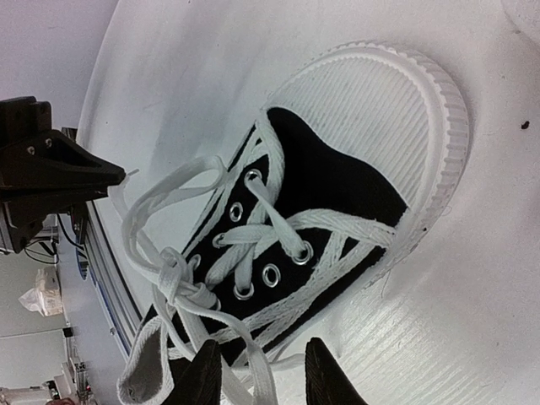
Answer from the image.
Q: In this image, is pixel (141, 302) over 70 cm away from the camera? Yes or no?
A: no
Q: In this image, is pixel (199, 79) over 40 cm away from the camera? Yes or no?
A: no
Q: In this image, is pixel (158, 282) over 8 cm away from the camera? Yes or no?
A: yes
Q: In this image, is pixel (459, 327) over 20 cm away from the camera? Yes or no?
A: no
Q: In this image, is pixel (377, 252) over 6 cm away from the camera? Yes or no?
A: yes
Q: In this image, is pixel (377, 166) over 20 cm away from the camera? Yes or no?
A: no
